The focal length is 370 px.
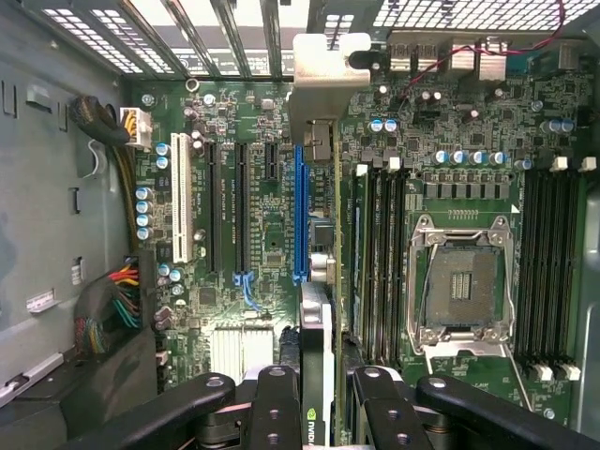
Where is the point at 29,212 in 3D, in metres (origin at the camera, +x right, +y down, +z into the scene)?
(-0.121, -0.008, 0.164)

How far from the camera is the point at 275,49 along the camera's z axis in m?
0.203

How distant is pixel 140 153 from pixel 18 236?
0.366ft

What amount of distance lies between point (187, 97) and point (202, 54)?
4.7 centimetres

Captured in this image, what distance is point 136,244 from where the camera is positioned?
0.256 metres

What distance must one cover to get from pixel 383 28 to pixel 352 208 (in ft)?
0.371

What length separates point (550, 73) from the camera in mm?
241

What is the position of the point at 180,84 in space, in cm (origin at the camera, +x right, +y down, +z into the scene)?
(-8.1, -9.9, 25.1)

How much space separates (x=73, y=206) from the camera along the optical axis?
19.8 cm

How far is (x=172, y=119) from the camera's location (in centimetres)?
25.2

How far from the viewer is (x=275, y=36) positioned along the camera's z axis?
18.5 cm

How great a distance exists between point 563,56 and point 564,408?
0.253 m

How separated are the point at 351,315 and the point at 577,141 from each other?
0.204 metres

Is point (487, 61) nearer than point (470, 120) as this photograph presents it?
Yes

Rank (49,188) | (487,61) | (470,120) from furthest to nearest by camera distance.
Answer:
(470,120) > (487,61) > (49,188)

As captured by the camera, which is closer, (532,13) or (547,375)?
(532,13)

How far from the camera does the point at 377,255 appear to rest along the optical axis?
0.263m

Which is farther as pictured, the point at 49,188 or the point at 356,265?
the point at 356,265

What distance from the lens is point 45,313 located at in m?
0.174

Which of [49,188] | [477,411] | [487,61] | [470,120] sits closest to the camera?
[477,411]

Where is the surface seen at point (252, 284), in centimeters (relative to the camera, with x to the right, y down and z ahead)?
(-3.3, 3.9, 26.4)

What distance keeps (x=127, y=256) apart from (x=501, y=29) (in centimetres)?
26.7

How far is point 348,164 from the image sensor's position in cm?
25.8
